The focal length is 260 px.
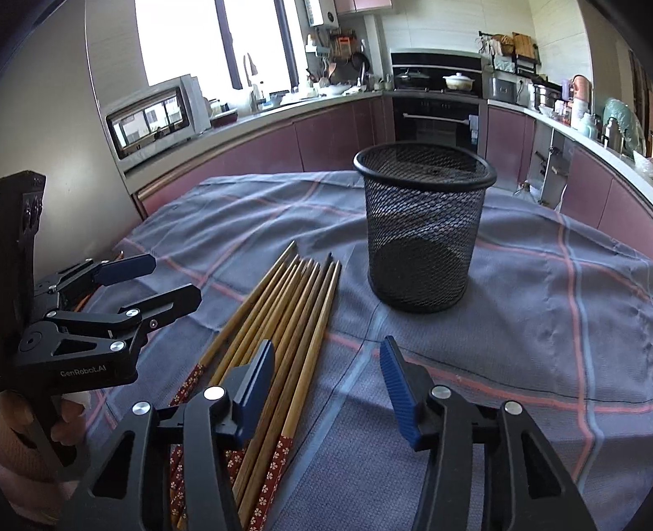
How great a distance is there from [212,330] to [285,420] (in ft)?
0.314

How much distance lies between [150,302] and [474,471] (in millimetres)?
195

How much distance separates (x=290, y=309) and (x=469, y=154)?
0.171 meters

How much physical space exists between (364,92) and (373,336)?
1855 millimetres

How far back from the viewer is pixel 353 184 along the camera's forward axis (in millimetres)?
333

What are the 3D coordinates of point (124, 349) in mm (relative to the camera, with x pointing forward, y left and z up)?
(78, 85, -33)

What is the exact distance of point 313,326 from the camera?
171 millimetres

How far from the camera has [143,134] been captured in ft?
1.924

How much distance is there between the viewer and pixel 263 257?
0.244 m

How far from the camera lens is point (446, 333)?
15.0 centimetres

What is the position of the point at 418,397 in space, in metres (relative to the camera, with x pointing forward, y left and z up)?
(0.073, -0.031, -0.044)

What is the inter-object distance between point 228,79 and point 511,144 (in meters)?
2.172

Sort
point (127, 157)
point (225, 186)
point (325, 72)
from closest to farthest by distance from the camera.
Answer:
point (225, 186) → point (127, 157) → point (325, 72)

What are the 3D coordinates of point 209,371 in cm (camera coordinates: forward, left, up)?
(15.4, 8.2, -7.3)

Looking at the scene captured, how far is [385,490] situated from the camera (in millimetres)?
86

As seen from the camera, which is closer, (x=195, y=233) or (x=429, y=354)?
(x=429, y=354)

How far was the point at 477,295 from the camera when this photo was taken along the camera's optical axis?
0.561 feet

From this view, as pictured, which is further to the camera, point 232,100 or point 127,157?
point 232,100

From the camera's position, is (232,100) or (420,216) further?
(232,100)

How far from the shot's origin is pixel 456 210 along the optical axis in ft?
0.394

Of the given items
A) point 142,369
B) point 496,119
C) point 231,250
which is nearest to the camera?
point 142,369

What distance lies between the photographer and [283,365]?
14.9 centimetres

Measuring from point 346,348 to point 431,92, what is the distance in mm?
2246
